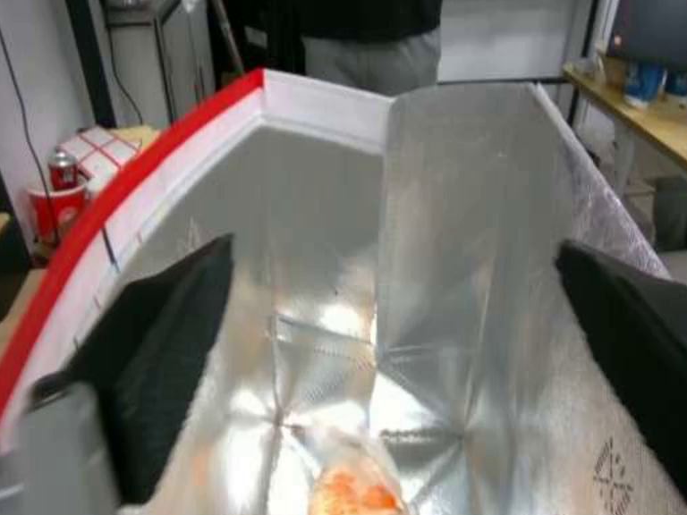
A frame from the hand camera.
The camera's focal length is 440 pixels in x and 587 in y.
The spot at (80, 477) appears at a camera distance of 0.065 meters.
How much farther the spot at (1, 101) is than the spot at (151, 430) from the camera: 0.801 meters.
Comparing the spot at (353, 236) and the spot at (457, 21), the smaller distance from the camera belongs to the spot at (353, 236).
